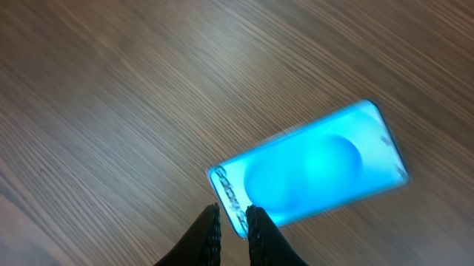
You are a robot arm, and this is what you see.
do i go right to grab the phone located at (329, 163)?
yep
How far away along the pointing direction is the phone located at (329, 163) from the gripper fingertips? [centimeters] Digits only.
9.0
